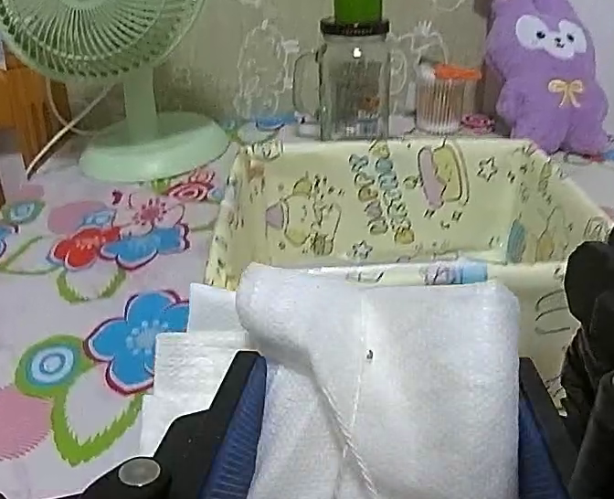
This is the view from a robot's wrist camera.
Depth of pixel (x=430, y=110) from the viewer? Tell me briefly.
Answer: In camera coordinates, pixel (x=430, y=110) has a depth of 641 mm.
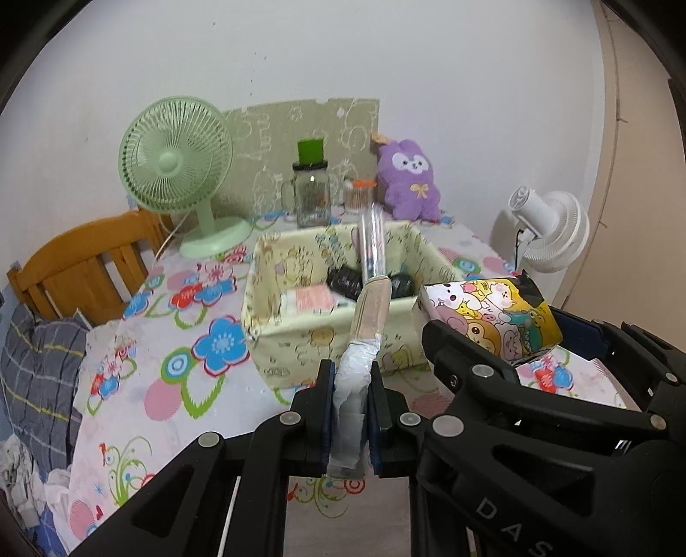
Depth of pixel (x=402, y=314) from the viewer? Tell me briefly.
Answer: In camera coordinates, pixel (x=402, y=314) has a depth of 210 mm.
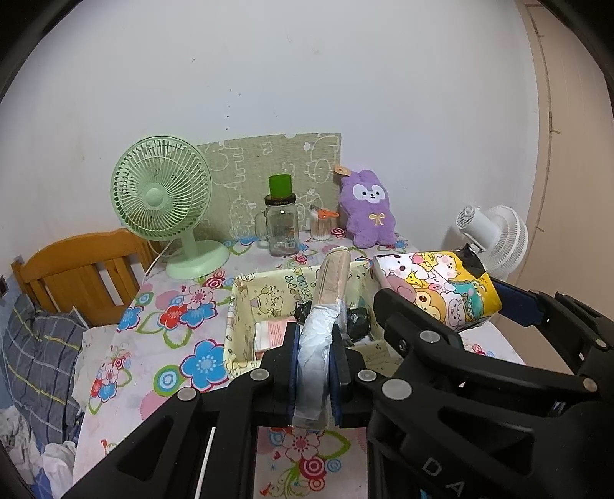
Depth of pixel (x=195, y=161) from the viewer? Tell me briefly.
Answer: In camera coordinates, pixel (x=195, y=161) has a depth of 361 mm.
